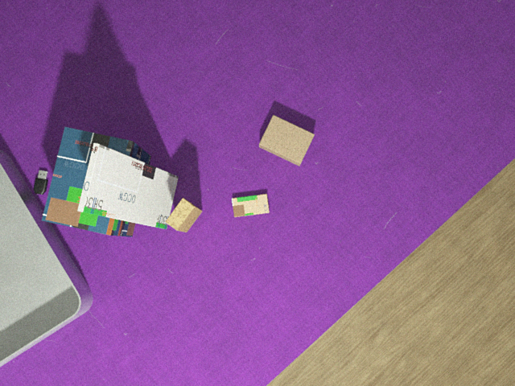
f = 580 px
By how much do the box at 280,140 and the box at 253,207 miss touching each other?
about 59mm
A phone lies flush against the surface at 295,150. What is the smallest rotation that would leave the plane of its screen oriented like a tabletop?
about 0°
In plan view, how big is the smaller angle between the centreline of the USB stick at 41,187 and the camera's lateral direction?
about 80°
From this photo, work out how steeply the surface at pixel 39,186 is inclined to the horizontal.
about 1°
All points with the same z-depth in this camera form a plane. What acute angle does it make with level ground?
about 5°
